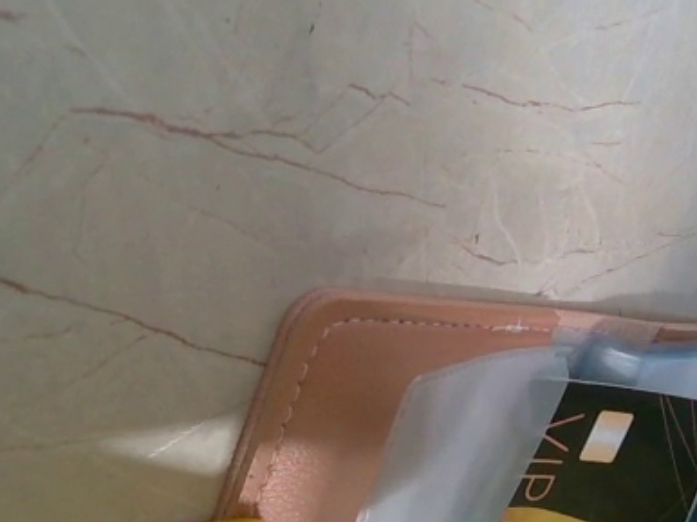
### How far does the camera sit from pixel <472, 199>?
About 96 millimetres.

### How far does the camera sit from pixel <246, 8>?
About 63 millimetres.

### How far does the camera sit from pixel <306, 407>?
About 88 millimetres.

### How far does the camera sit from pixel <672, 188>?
About 137 millimetres.

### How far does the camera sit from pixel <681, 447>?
About 140 millimetres.

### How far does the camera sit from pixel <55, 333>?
About 64 millimetres.

